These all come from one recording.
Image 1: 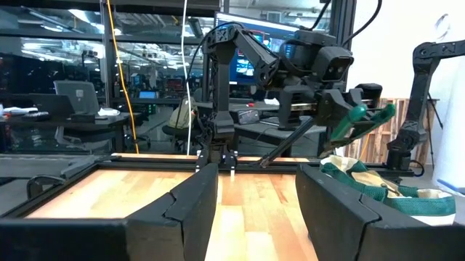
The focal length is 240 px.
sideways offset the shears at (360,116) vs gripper Right by 6.4 inches.
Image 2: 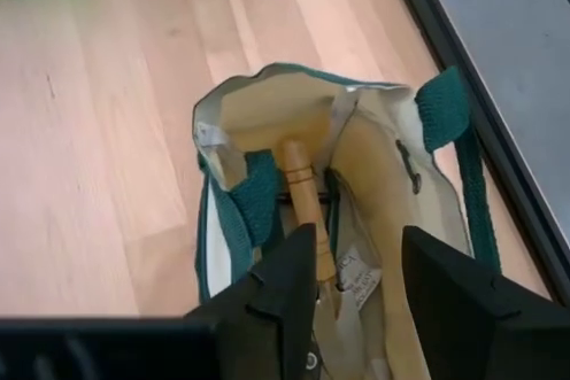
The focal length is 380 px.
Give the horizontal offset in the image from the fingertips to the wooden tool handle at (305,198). Left by 1.0 inches.
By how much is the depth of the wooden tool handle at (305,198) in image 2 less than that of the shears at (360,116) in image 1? 3.1 inches.
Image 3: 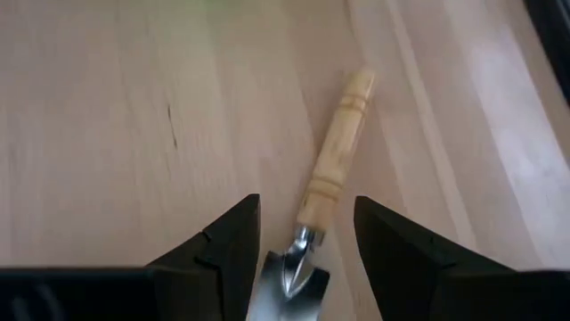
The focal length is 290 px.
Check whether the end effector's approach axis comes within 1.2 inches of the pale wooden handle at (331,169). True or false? True.
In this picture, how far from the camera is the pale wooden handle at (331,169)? 6.0 inches.
